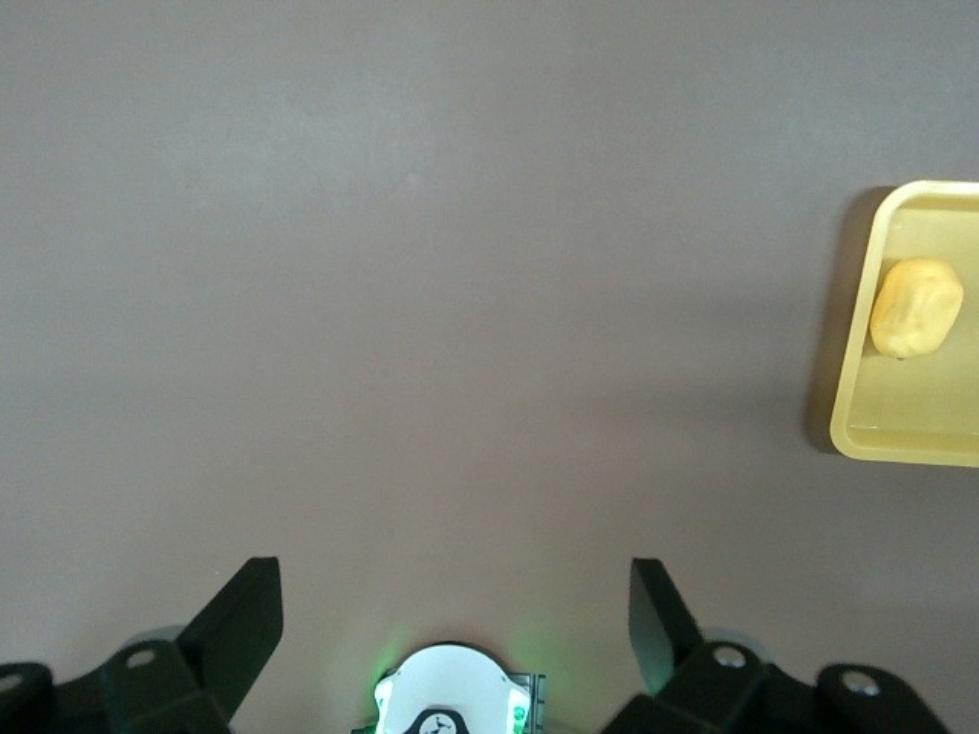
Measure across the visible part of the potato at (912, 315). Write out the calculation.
Actual span: about 9.1 cm
Edge pixels: (896, 357), (936, 259)
Apparent span = sqrt((936 - 896)^2 + (357 - 259)^2) = 106 px
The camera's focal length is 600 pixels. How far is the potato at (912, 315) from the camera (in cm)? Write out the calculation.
Depth = focal length * actual span / apparent span = 600 * 9.1 / 106 = 51.5 cm
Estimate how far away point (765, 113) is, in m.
0.526
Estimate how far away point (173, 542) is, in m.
0.698
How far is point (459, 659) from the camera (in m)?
0.683
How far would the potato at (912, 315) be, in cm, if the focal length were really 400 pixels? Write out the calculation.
Depth = focal length * actual span / apparent span = 400 * 9.1 / 106 = 34.3 cm
